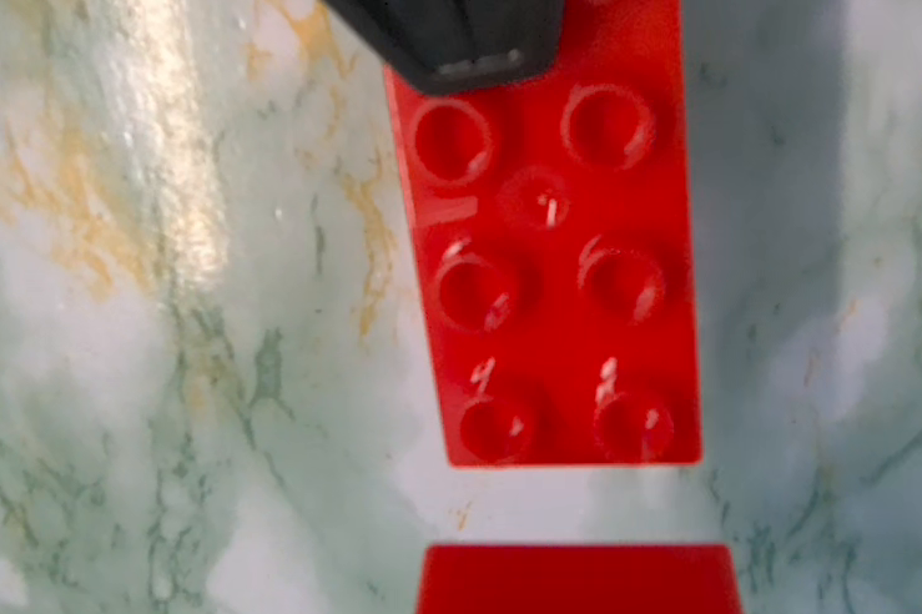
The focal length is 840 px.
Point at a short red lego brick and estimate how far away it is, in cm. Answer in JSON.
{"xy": [549, 162], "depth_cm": 8.5}
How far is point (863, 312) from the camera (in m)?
0.135
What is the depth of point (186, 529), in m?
0.153
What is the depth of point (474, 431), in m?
0.095
